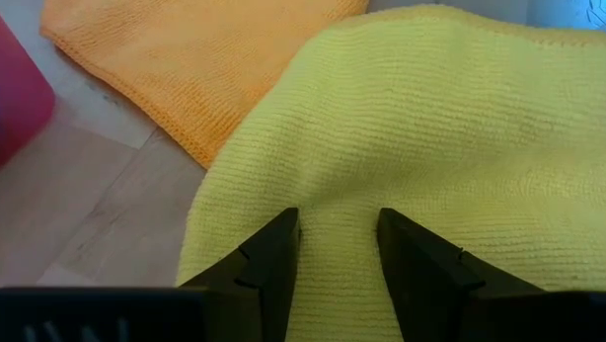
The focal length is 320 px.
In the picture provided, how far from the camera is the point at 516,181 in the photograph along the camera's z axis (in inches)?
4.21

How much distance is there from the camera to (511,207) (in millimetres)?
102

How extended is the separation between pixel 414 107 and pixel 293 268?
0.062 m

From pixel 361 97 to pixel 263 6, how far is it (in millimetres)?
71

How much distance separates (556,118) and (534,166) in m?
0.017

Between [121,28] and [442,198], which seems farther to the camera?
[121,28]

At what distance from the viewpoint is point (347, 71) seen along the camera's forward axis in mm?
111

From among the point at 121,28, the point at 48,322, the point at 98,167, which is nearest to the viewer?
the point at 48,322

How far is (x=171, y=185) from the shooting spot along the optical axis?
0.104 metres

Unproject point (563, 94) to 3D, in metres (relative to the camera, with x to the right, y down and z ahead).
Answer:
(0.088, -0.026, 0.106)

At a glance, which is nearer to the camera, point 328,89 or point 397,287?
point 397,287

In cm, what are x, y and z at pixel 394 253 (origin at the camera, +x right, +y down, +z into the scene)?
(2.5, 2.3, 8.8)

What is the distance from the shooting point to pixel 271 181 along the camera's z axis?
102 millimetres

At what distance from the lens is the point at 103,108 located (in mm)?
120

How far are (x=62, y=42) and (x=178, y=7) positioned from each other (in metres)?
0.049

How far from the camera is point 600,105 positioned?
10.5 cm

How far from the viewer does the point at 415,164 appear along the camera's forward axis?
10.4cm

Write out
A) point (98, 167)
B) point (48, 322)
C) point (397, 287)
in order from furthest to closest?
point (98, 167)
point (397, 287)
point (48, 322)

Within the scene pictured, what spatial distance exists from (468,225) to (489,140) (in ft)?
0.094

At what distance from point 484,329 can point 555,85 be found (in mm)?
96

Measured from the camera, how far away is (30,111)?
0.395ft

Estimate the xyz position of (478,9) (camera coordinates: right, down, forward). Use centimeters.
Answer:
(8.1, -7.4, 14.5)

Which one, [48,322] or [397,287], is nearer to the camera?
[48,322]
